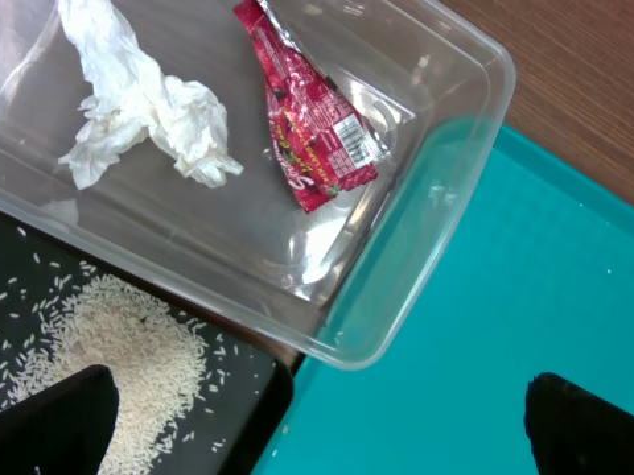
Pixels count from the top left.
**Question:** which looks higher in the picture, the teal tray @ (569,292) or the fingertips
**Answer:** The teal tray @ (569,292) is higher in the picture.

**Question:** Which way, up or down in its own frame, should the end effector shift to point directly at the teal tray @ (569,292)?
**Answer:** It's down in the gripper's frame.

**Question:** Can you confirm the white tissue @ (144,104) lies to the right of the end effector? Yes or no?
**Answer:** No

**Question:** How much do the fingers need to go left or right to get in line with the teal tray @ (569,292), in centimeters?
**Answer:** 20.3 centimeters right, roughly.

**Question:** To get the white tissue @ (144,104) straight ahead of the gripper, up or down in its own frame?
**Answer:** The gripper should go up.

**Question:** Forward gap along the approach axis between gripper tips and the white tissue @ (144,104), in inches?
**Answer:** It's 7.1 inches.

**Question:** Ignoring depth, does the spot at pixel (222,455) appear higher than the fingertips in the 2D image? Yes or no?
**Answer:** No.

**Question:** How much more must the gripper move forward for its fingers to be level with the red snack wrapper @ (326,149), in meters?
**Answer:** 0.211 meters or so.

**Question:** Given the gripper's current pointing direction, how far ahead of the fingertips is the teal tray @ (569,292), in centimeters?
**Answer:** Still 22.6 centimeters.

